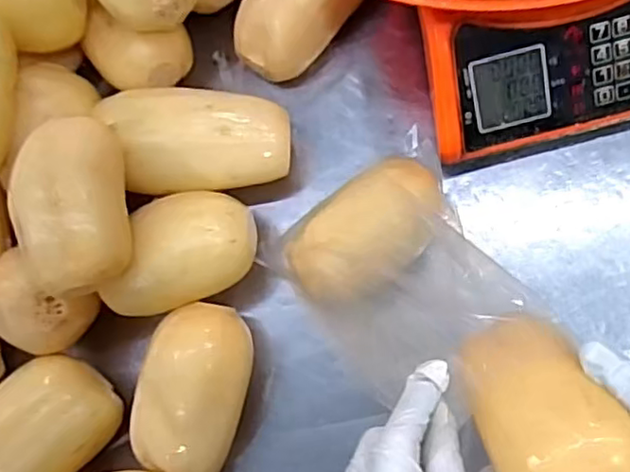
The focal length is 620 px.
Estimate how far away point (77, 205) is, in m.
0.413
